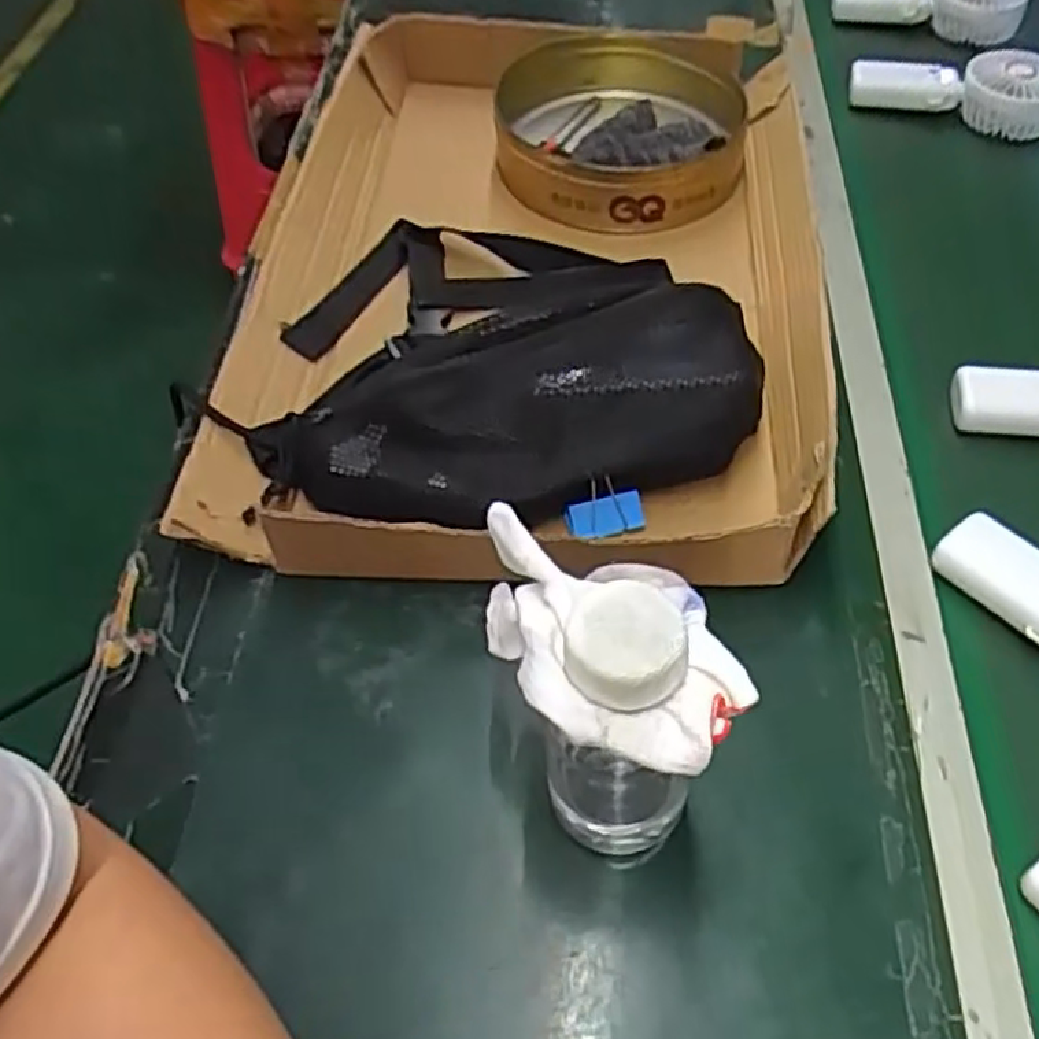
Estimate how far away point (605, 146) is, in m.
0.691
